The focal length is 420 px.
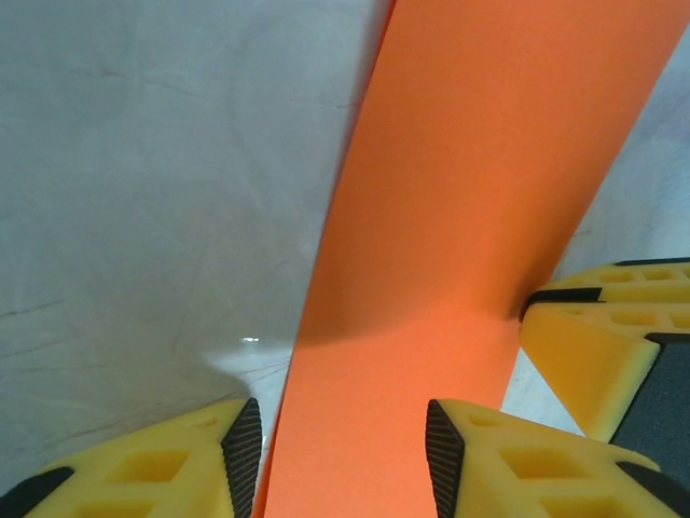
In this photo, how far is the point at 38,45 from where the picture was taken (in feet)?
0.17

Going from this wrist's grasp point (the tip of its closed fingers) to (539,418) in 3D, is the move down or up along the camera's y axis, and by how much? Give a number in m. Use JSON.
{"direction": "down", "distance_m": 0.039}

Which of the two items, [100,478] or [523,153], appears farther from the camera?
[523,153]

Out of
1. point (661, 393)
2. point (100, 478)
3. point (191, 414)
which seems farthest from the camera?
point (661, 393)

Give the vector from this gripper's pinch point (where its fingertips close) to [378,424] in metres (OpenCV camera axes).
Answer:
(0.011, 0.012, 0.030)

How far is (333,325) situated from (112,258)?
5.0 cm

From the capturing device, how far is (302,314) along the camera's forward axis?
92mm

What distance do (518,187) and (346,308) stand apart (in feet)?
0.20

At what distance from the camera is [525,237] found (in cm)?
13.0

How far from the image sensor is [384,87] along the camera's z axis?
82 millimetres

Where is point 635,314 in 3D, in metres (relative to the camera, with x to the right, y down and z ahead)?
(0.082, 0.015, 0.116)

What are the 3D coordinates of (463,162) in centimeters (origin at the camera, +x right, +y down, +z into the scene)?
(3.0, -2.4, 10.2)

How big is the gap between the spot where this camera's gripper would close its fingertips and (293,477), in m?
0.03

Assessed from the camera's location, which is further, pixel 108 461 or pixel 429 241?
pixel 429 241

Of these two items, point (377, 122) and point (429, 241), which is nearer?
point (377, 122)

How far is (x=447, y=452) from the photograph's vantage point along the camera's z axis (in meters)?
0.08

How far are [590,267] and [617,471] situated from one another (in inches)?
4.92

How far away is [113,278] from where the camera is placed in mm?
67

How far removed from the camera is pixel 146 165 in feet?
0.21

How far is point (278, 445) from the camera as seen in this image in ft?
0.34

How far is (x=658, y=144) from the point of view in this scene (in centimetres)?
15.9

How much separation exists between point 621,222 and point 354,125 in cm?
14.0

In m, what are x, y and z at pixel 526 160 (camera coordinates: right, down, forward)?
(0.052, -0.028, 0.116)

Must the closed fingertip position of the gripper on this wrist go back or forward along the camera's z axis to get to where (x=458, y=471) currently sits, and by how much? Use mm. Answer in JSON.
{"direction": "back", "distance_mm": 22}

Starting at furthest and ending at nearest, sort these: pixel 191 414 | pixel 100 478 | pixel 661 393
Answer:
pixel 661 393, pixel 191 414, pixel 100 478

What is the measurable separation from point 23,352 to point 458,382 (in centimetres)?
11.9
